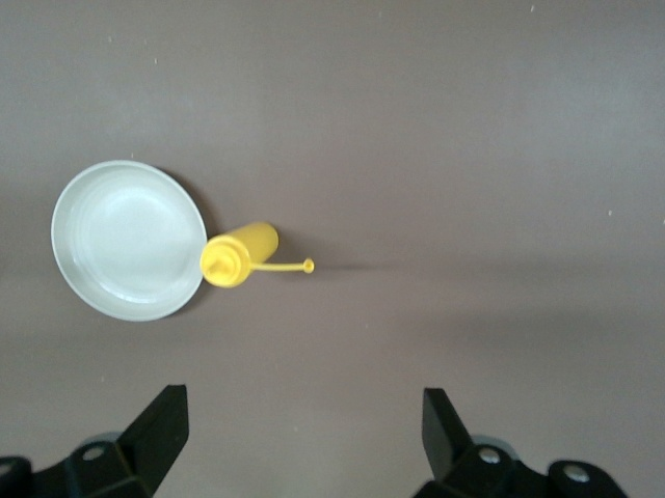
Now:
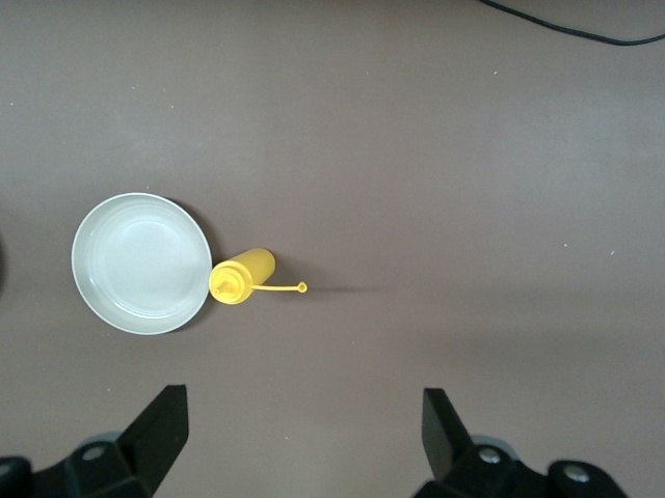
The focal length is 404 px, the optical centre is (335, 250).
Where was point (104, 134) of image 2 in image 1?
[80, 95]
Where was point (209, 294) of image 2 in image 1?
[203, 275]
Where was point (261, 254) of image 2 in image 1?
[262, 229]
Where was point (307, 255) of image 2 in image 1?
[313, 229]
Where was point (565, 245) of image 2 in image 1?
[610, 213]
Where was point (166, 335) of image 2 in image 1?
[160, 321]
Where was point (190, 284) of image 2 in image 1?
[184, 264]
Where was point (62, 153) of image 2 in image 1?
[34, 117]
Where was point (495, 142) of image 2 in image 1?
[530, 94]
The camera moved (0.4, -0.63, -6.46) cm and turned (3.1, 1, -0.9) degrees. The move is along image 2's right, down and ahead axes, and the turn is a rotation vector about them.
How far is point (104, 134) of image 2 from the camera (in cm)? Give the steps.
Match in image 1: (80, 95)
Lens distortion: small
Without the rotation = (80, 95) rotated by (-3.1, -1, 0.9) degrees = (77, 114)
Shift in x = 77 − 104 = -27 px
Pixels from centre = 77 − 335 = -258 px
Depth = (focal length × move right − pixels from centre × move ahead) ÷ shift = (404 × 0.4 − (-258) × (-6.46)) ÷ (-27) = (161.6 − 1666.68) ÷ (-27) = -1505.08 ÷ (-27) = 55.7 cm
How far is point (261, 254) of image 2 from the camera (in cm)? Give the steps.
Match in image 1: (262, 229)
Lens distortion: small
Without the rotation = (262, 229) rotated by (-3.1, -1, 0.9) degrees = (255, 250)
Shift in x = 255 − 261 = -6 px, too small to triangulate
Depth by eye ≈ 52.9 cm
